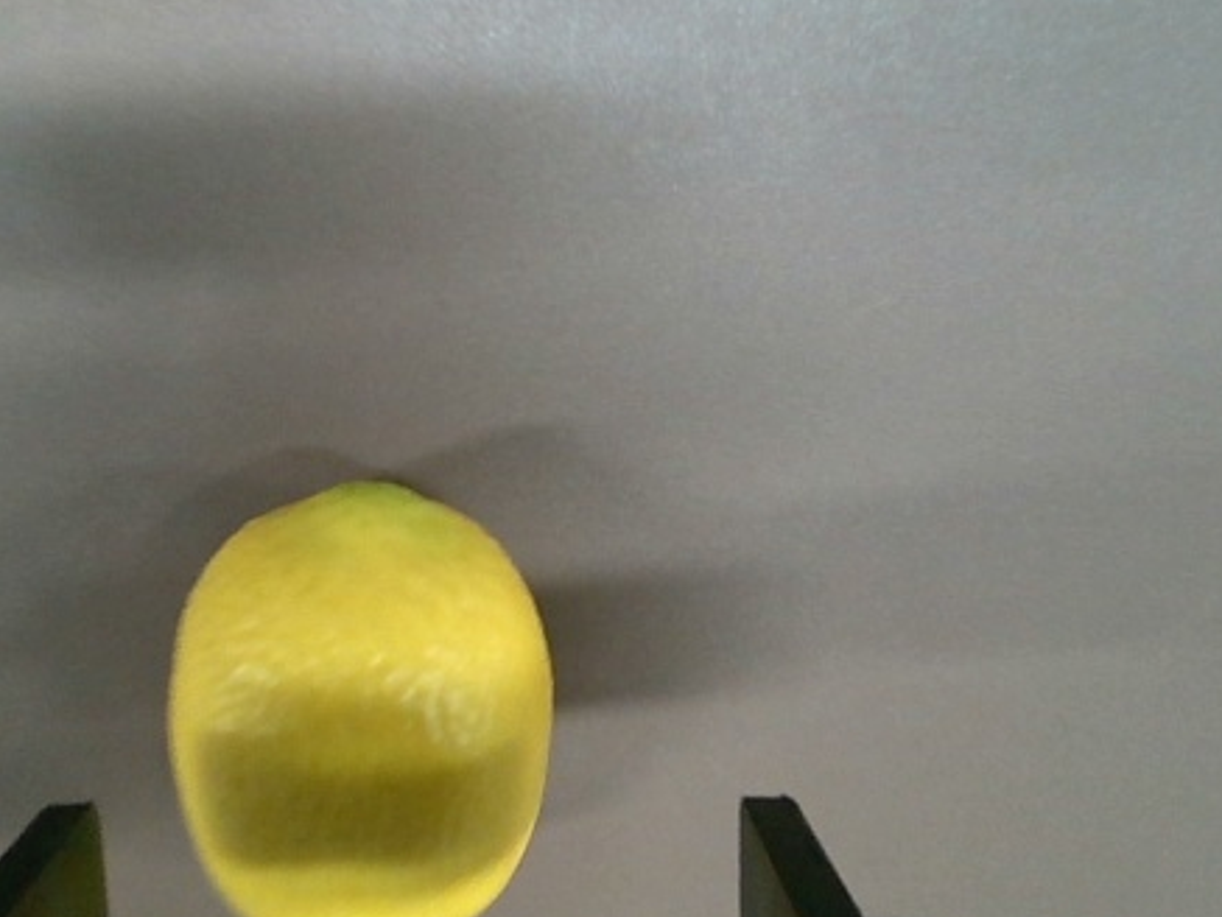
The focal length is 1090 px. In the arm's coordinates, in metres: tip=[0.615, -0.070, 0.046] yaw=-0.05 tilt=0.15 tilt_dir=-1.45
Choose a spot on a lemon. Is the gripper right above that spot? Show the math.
Lemon: pixel (364, 719)
Going straight down, the gripper lands at: (424, 814)
Error right in the image ≈ -0.007 m
Error up in the image ≈ 0.022 m
Image right, in the arm's axes = (cos(yaw), sin(yaw)) = (cos(-0.05), sin(-0.05)) = (0.999, -0.050)
Image up, in the arm's axes = (-sin(yaw), cos(yaw)) = (0.050, 0.999)
Move = error right × image right + error up × image up = -0.007 × (0.999, -0.050) + 0.022 × (0.050, 0.999) = (-0.006, 0.022) m
Goal = tip + move = (0.615, -0.070) + (-0.006, 0.022) = (0.609, -0.048) m
Distance to move = √((-0.006)² + 0.022²) = 0.023 m
Lined up (within 0.02 m)? 0.023 ≥ 0.02, so no
